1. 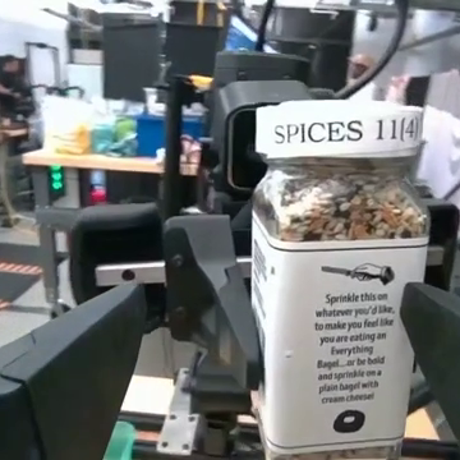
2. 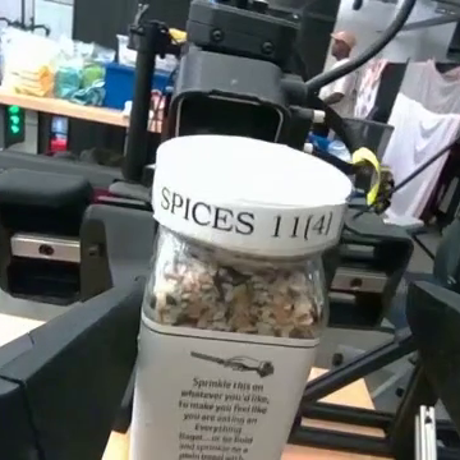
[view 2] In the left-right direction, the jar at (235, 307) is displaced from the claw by 1 cm to the left.
